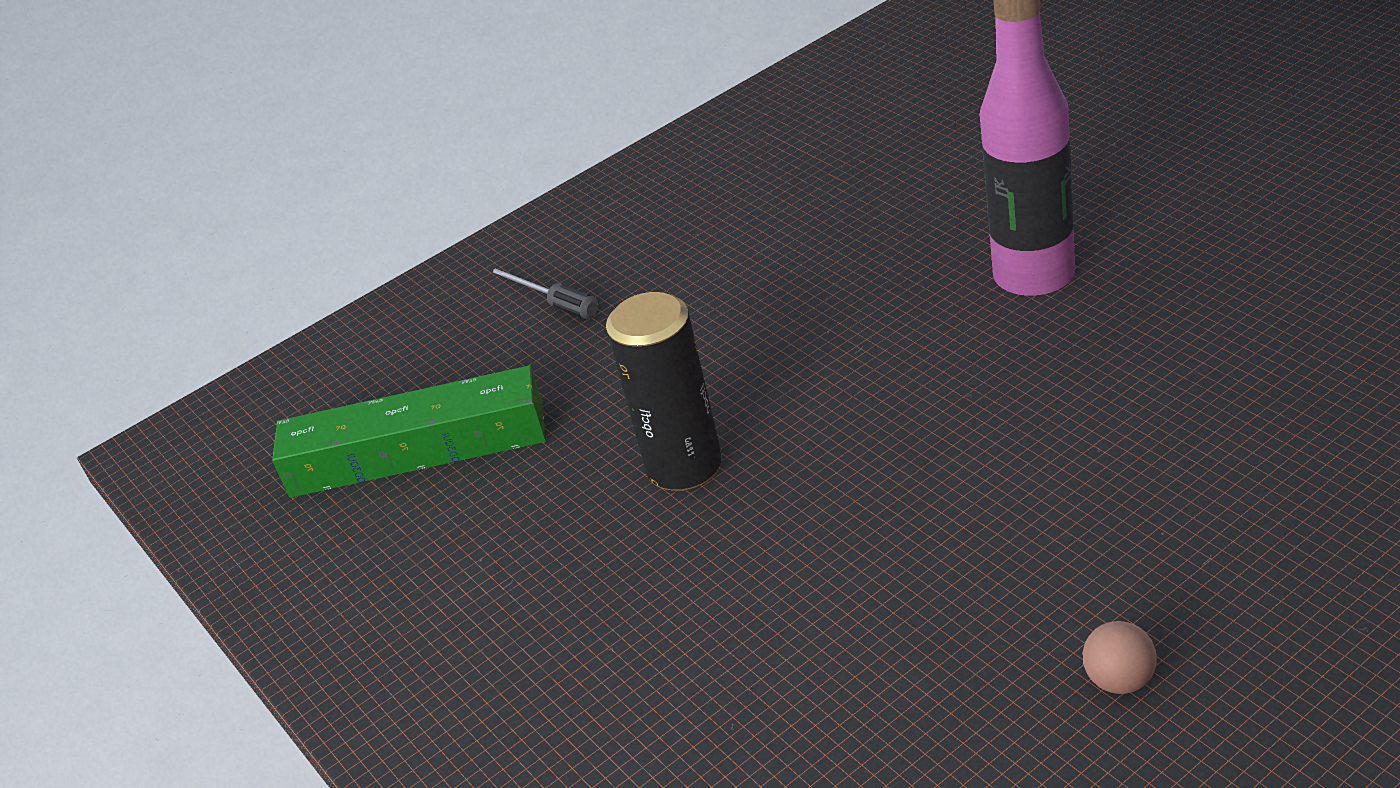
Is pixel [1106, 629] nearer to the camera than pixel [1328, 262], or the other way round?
Pixel [1106, 629]
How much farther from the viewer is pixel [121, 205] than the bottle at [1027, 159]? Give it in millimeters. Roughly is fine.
1781 millimeters
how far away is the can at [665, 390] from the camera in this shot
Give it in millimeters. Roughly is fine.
1052 millimeters
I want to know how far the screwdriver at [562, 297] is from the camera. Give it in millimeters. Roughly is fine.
1279 millimeters
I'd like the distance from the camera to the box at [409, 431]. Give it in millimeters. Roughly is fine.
1156 millimeters
